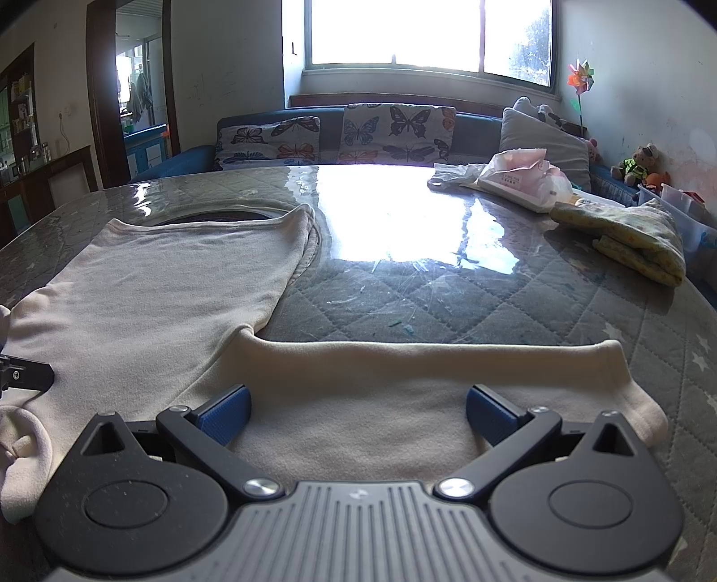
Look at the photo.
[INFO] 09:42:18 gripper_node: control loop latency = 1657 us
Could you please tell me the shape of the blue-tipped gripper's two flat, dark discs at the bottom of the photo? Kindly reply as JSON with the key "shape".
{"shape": "round"}
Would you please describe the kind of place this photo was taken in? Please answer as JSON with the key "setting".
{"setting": "indoor living area of a home"}
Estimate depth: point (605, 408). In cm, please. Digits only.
13.5
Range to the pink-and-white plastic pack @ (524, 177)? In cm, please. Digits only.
37.4
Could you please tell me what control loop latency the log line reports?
1657 us
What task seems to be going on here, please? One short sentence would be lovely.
A garment seems to be being spread out or folded on a table.
